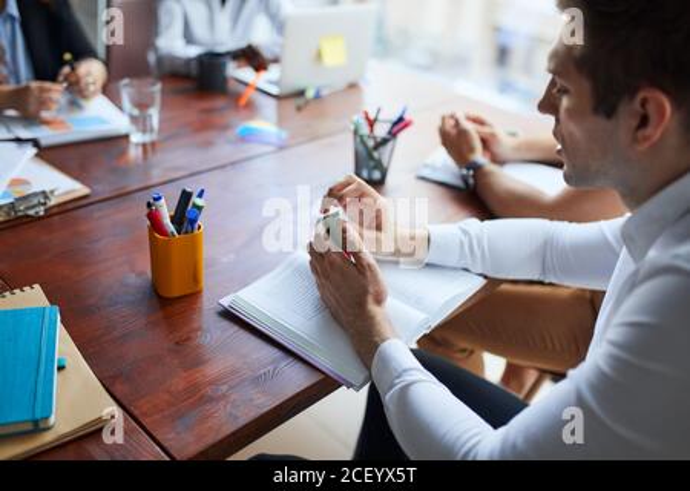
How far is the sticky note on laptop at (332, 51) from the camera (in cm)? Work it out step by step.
Opposite edges: (332, 34), (332, 66)
Real size parallel to the image plane: about 9.0 cm
Size in pixels = 66 - 34 = 32 px
Focal length: about 670 px
Depth = focal length * real size / size in pixels = 670 * 9.0 / 32 = 188.4 cm
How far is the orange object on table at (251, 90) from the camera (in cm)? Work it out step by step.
Opposite edges: (262, 69), (239, 106)
Real size parallel to the image plane: about 12.1 cm
Size in pixels = sqrt((262 - 239)^2 + (106 - 69)^2) = 44 px
Depth = focal length * real size / size in pixels = 670 * 12.1 / 44 = 184.2 cm
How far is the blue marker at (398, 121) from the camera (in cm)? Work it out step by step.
Opposite edges: (407, 108), (388, 133)
Real size parallel to the image plane: about 6.8 cm
Size in pixels = sqrt((407 - 388)^2 + (133 - 108)^2) = 31 px
Depth = focal length * real size / size in pixels = 670 * 6.8 / 31 = 147.0 cm
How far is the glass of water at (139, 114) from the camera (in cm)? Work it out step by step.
Opposite edges: (140, 77), (140, 144)
Real size parallel to the image plane: about 15.9 cm
Size in pixels = 144 - 77 = 67 px
Depth = focal length * real size / size in pixels = 670 * 15.9 / 67 = 159.0 cm
